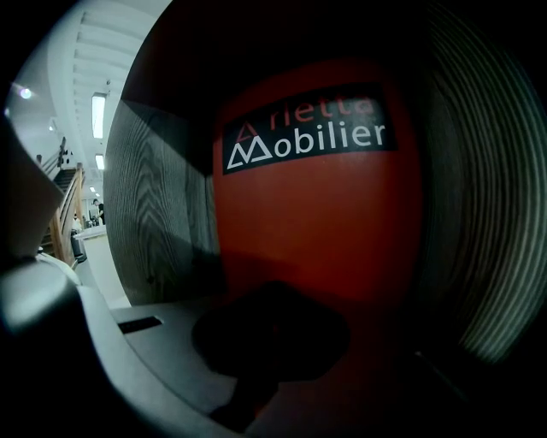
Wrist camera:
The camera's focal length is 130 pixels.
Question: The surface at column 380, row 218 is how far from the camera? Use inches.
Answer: Estimated at 2.5 inches.

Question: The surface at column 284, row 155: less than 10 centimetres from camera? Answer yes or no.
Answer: yes

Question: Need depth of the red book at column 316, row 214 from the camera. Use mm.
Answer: Depth: 82 millimetres.

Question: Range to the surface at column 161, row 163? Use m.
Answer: Roughly 0.117 metres.

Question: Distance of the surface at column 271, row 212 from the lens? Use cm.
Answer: 9.7 centimetres from the camera.

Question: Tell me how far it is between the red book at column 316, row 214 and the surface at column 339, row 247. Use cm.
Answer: Looks like 2.6 centimetres.

